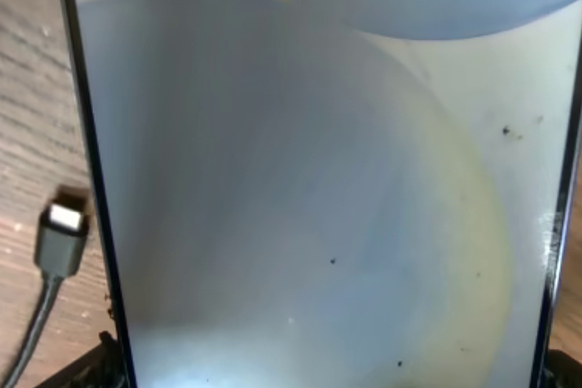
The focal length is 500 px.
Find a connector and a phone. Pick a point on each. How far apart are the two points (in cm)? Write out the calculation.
Connector: at (60, 240), depth ≈ 13.3 cm
Phone: at (324, 178), depth ≈ 7.7 cm
Offset across the image ≈ 7.3 cm
Depth offset = 13.3 - 7.7 = 5.6 cm
Total distance = sqrt(offset across the image^2 + depth offset^2) = sqrt(7.3^2 + 5.6^2) = 9.2 cm
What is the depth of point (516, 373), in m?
0.088
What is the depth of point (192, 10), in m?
0.070
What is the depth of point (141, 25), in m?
0.070
